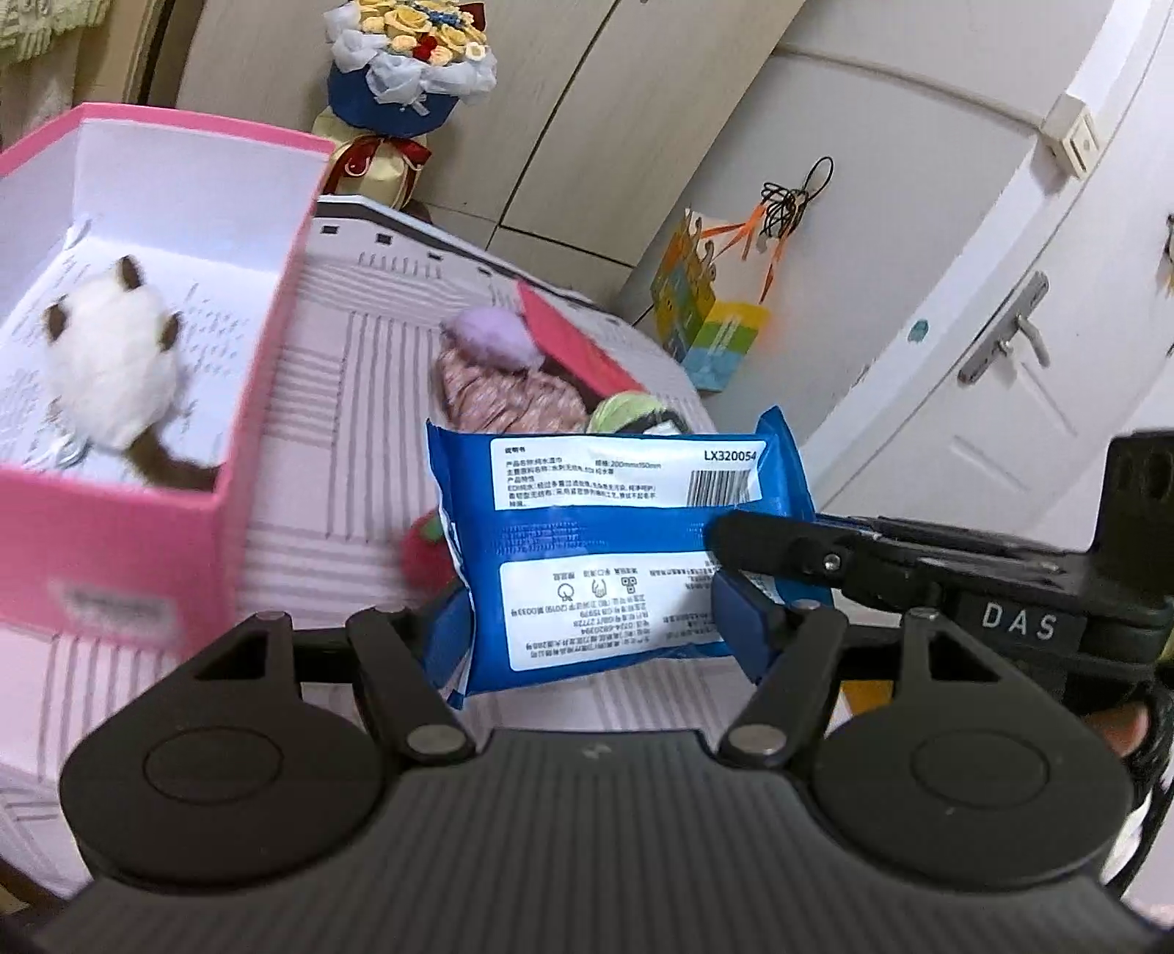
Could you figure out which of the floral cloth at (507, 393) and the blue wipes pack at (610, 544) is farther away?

the floral cloth

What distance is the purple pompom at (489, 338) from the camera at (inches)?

12.5in

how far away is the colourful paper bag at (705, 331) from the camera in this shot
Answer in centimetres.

80.9cm

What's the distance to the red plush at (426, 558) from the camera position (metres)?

0.240m

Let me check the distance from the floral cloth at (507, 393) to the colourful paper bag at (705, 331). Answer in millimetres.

559mm

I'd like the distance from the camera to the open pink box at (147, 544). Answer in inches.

4.1in

